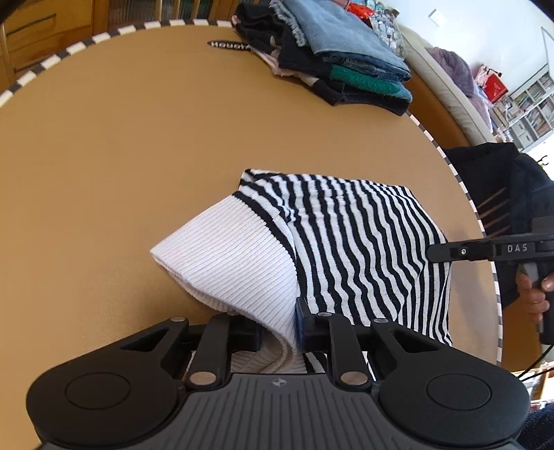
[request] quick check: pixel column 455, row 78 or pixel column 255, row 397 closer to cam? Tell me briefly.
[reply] Pixel column 255, row 397, by the look of it.
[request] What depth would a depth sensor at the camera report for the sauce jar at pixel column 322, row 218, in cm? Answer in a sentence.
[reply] The camera can't see the sauce jar from here.
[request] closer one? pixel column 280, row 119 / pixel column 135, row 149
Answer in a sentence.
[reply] Pixel column 135, row 149 is nearer.
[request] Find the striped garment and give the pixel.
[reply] column 364, row 243
